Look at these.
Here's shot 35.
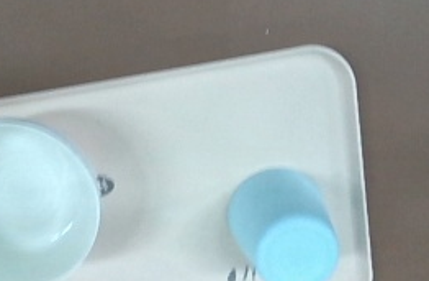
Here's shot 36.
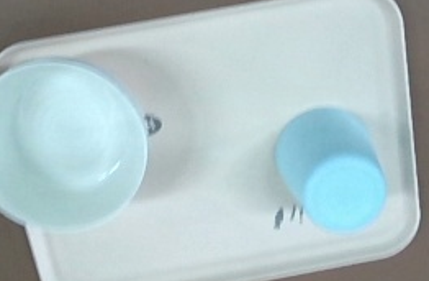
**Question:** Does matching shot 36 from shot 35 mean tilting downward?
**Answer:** yes

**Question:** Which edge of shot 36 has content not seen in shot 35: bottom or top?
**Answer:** bottom

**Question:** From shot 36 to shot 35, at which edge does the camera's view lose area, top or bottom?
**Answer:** bottom

